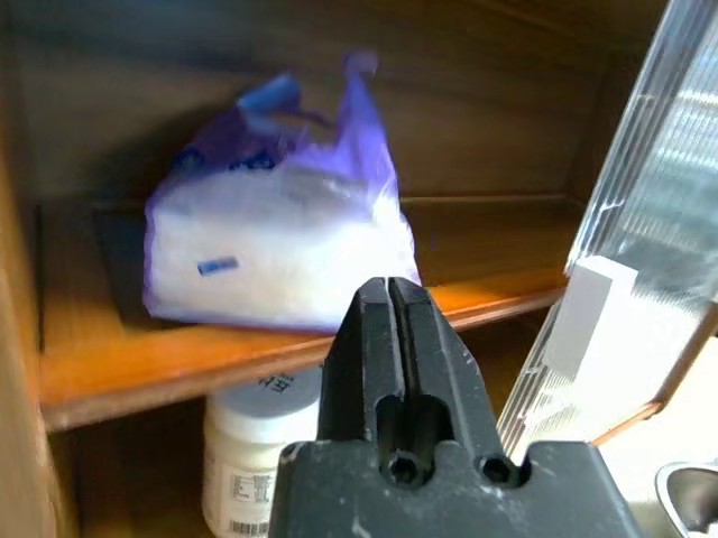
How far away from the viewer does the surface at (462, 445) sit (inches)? 2.6 in
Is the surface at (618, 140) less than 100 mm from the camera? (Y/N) N
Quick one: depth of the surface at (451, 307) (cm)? 22.2 cm
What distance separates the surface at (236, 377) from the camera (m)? 0.159 m
